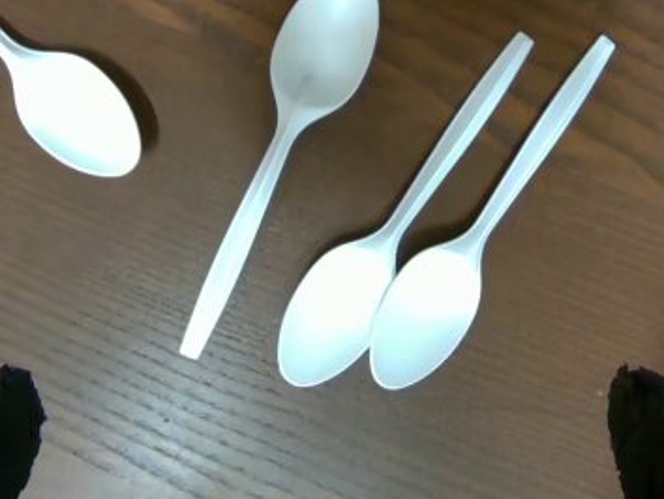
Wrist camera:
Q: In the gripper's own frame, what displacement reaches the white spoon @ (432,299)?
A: 4.6 centimeters right; 7.3 centimeters down; 12.5 centimeters forward
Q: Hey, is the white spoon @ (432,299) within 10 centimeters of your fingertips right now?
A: nope
